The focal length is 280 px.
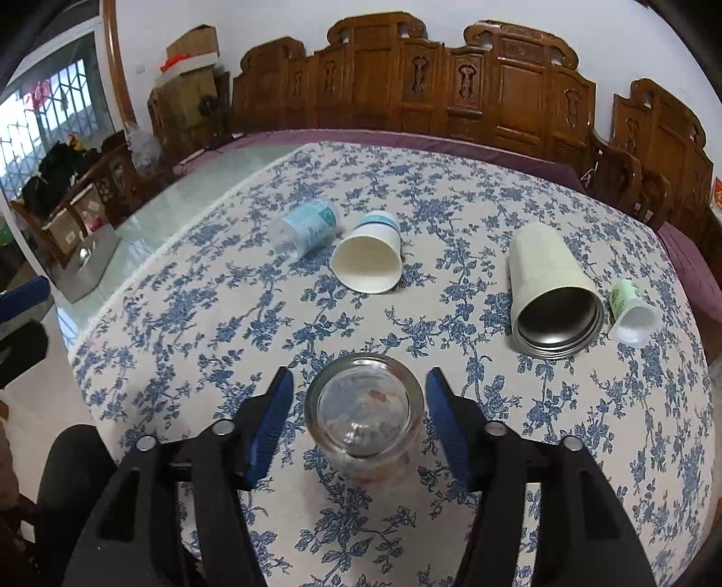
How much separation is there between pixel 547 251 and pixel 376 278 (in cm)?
17.9

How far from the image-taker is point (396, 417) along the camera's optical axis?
11.0cm

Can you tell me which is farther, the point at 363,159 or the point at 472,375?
the point at 363,159

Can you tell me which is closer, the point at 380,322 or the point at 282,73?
the point at 380,322

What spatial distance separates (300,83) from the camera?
119.6 cm

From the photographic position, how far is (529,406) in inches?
7.84

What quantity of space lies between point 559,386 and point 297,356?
0.831ft

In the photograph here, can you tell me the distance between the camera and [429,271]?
12.48 inches

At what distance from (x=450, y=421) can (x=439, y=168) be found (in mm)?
564

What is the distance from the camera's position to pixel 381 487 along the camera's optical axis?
0.17m

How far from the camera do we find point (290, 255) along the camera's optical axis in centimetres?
35.8

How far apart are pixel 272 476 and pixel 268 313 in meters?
0.17

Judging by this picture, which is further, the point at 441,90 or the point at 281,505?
the point at 441,90

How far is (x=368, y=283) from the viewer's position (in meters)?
0.30

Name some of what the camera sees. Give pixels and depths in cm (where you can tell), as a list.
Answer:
- glass cup (366, 409)
- table (217, 316): 29.6 cm

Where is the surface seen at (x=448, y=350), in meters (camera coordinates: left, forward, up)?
(-0.083, 0.247, -0.043)

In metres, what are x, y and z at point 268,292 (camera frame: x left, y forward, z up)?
(0.107, 0.315, 0.014)

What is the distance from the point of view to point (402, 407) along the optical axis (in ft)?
0.37
